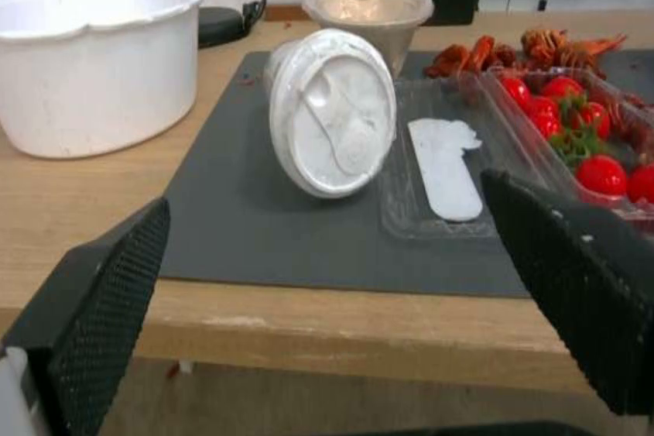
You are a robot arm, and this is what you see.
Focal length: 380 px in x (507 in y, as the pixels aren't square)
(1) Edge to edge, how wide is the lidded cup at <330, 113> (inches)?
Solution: ~3.3 in
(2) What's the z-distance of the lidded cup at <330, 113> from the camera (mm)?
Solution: ~242 mm
